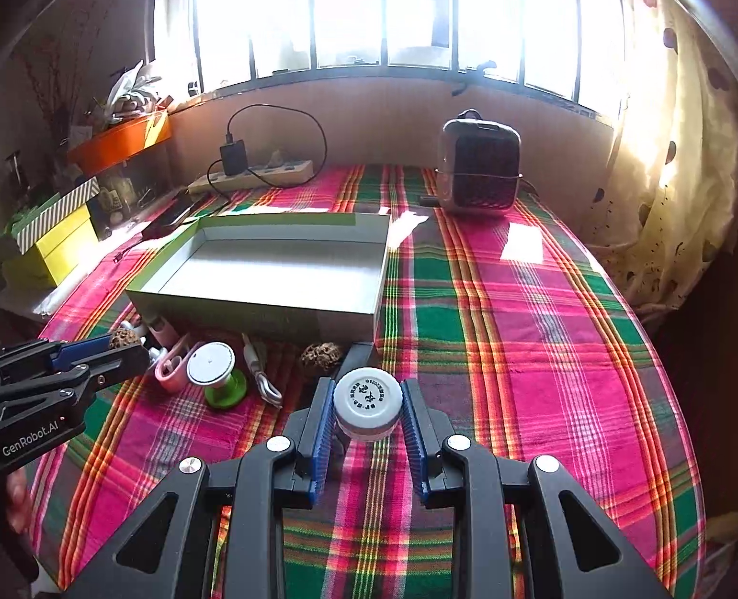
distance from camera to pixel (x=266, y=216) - 31 cm.
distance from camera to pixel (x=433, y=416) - 9 cm.
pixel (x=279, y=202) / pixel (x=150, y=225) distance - 23 cm.
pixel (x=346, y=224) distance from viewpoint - 30 cm.
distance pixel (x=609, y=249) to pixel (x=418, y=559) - 69 cm.
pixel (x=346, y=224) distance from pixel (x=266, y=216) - 9 cm.
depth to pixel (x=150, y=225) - 38 cm.
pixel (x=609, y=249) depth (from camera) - 49 cm.
